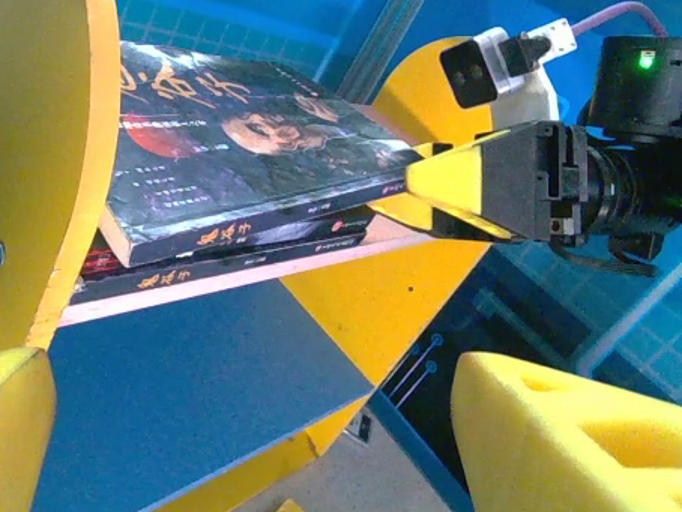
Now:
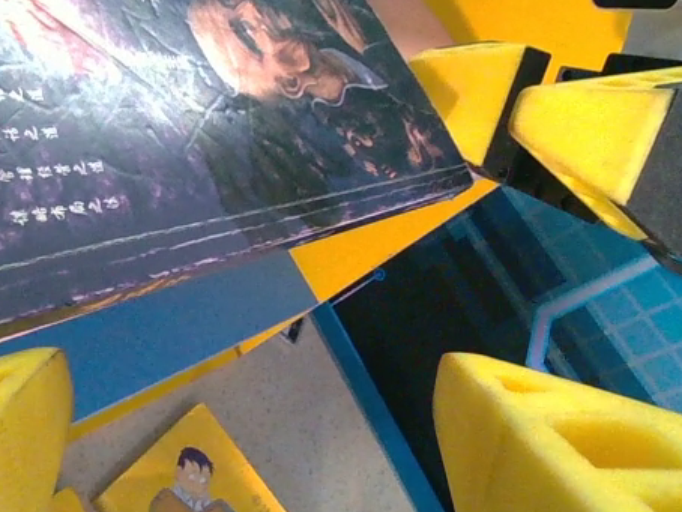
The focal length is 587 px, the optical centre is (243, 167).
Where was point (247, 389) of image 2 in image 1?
[330, 488]
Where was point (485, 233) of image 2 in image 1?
[511, 305]
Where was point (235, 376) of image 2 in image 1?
[316, 477]
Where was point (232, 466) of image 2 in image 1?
out of view
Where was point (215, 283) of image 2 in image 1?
[280, 376]
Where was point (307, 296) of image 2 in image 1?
[360, 382]
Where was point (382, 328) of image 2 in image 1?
[447, 419]
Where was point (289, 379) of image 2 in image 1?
[368, 477]
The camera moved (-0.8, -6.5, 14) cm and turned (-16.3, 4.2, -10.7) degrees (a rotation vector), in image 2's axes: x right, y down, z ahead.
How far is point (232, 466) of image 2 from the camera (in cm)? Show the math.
Same point in image 1: out of view, so can't triangulate
Depth by eye: about 57.8 cm
